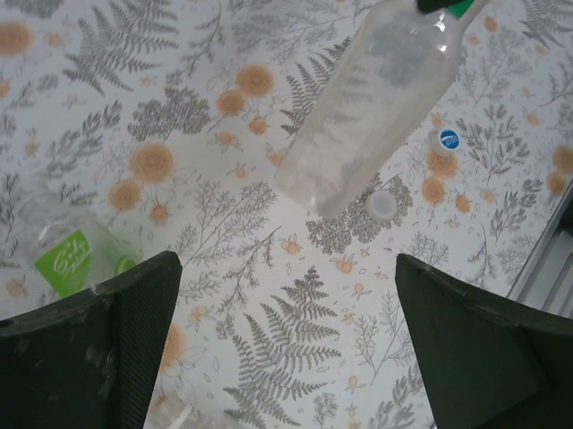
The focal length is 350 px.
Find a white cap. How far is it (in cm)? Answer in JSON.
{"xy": [380, 206], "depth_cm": 37.4}
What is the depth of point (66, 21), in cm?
36.9
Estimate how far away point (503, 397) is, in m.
0.071
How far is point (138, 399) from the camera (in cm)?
11.1
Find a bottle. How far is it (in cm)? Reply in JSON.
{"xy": [74, 252], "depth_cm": 26.4}
